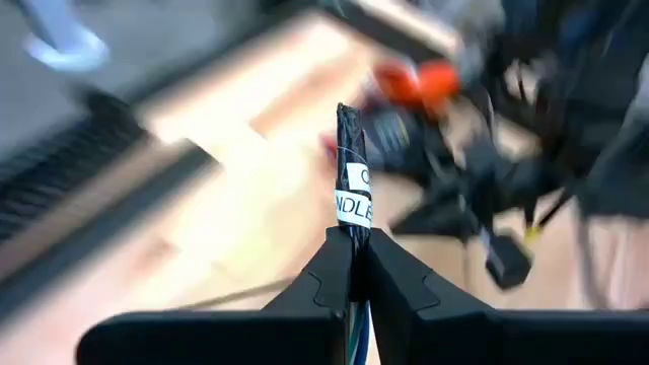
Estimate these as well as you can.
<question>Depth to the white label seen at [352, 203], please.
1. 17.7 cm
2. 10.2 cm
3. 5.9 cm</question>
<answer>2. 10.2 cm</answer>
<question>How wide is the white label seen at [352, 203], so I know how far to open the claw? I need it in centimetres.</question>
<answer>1.1 cm</answer>
